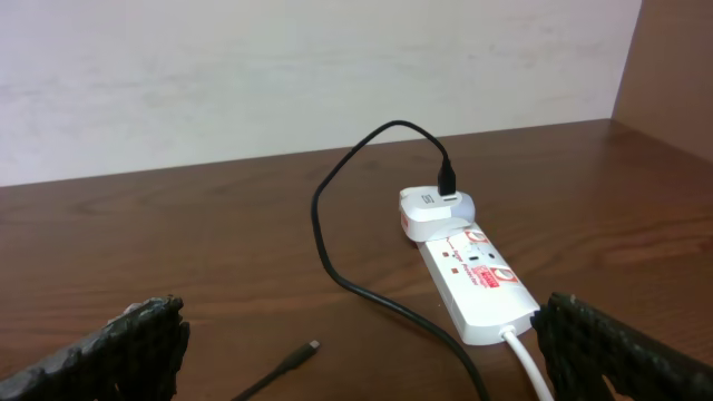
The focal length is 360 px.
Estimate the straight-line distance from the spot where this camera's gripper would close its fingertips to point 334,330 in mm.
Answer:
214

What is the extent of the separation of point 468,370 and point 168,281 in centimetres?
29.0

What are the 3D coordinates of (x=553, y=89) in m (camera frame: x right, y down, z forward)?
(0.347, -0.189, 0.622)

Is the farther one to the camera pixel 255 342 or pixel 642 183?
pixel 642 183

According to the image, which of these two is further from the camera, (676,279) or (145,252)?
(145,252)

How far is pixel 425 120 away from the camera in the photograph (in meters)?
0.616

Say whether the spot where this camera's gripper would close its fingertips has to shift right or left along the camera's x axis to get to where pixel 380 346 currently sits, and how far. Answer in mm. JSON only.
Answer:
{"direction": "right", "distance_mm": 21}

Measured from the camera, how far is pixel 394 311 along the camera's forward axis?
0.992ft

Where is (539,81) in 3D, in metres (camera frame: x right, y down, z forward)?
(0.318, -0.199, 0.611)

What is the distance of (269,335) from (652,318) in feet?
1.003

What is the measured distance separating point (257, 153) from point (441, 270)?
1.305 feet

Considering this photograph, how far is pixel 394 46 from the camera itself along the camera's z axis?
0.550m

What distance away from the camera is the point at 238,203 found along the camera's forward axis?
19.10 inches

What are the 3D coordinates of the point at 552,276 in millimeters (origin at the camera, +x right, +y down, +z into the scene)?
(181, 71, 327)

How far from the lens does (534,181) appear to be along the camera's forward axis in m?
0.480

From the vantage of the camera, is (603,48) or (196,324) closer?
(196,324)

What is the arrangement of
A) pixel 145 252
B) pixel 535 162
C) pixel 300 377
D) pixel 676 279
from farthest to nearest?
pixel 535 162
pixel 145 252
pixel 676 279
pixel 300 377

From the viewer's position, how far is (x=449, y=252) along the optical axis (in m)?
0.333

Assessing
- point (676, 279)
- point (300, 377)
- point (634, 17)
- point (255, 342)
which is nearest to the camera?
point (300, 377)

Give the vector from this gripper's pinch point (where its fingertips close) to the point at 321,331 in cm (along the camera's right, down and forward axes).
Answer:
(-2.6, 7.4, 20.1)

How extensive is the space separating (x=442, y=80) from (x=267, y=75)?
10.95 inches

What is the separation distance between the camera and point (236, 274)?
363 millimetres

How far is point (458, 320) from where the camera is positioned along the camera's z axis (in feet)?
0.934

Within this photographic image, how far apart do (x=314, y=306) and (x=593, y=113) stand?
2.073 ft

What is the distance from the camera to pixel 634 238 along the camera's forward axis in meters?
0.365

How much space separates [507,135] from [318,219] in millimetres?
387

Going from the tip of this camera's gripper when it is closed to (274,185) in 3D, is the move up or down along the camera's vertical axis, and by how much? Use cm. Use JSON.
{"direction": "up", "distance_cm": 5.4}
